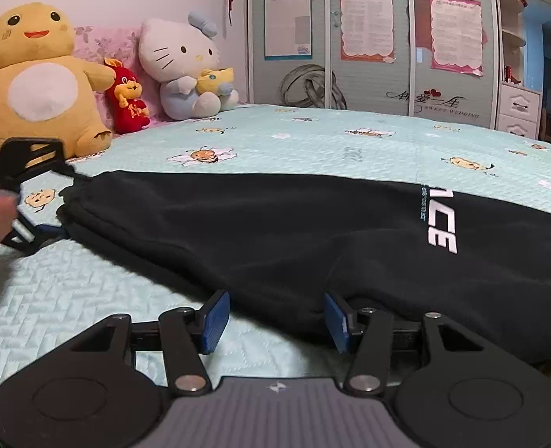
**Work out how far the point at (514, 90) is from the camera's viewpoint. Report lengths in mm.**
About 1485 millimetres from the camera.

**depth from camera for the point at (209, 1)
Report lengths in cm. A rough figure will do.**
About 162 centimetres.

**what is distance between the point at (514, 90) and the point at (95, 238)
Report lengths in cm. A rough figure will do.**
That's roughly 251 centimetres.

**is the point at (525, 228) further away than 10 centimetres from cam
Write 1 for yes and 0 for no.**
1

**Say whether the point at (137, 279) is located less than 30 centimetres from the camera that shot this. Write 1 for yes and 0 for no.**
1

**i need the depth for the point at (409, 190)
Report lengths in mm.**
I'd say 284 millimetres.

